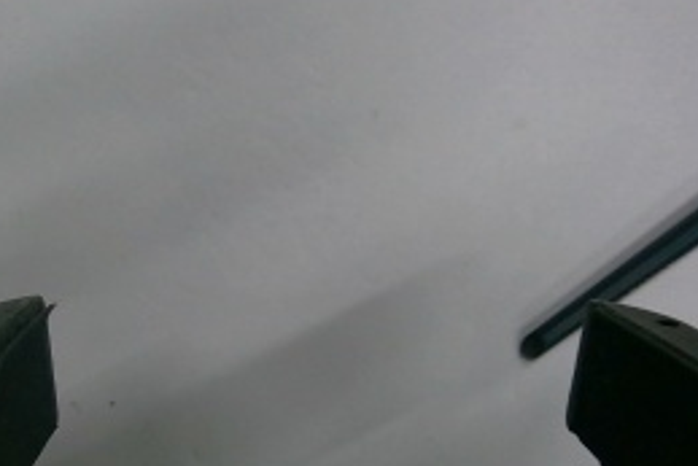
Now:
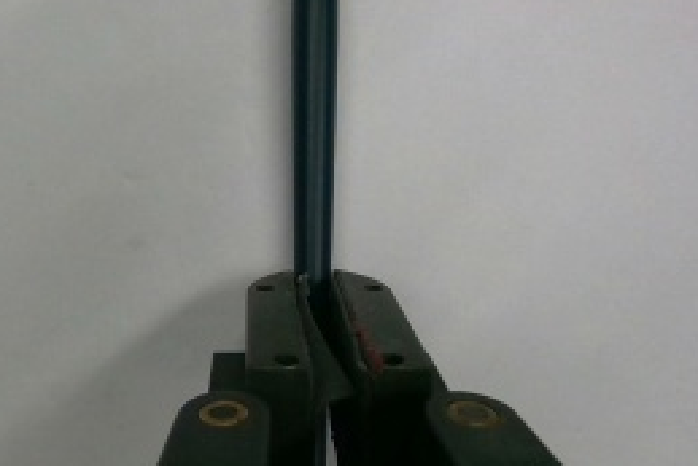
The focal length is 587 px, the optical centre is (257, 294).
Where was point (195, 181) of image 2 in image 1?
[577, 88]
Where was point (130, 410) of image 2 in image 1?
[480, 247]
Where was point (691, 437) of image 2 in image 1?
out of view
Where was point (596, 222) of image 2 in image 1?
out of view
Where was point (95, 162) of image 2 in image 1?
[508, 49]
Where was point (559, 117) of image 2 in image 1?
out of view
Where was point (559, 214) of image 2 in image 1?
out of view
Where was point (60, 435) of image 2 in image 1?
[422, 248]
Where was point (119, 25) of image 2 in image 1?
out of view
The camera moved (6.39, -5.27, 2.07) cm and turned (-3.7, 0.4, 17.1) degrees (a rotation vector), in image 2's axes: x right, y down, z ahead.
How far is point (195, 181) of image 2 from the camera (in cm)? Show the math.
In image 1: (577, 88)
Lens distortion: small
Corrected for the turn = (577, 88) rotated by (3.7, -0.4, -17.1) degrees = (499, -42)
Parallax in x = 499 - 195 = 304 px
Pixels from centre = 499 - 257 = 242 px
Depth = (focal length * move right - pixels from centre * move ahead) / parallax = (587 * 6.39 - 242 * 2.07) / 304 = (3750.93 - 500.94) / 304 = 3249.99 / 304 = 10.7 cm
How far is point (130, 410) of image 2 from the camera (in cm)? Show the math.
In image 1: (480, 247)
Lens distortion: small
Corrected for the turn = (480, 247) rotated by (3.7, -0.4, -17.1) degrees = (448, 146)
Parallax in x = 448 - 130 = 318 px
Pixels from centre = 448 - 257 = 191 px
Depth = (focal length * move right - pixels from centre * move ahead) / parallax = (587 * 6.39 - 191 * 2.07) / 318 = (3750.93 - 395.37) / 318 = 3355.56 / 318 = 10.6 cm
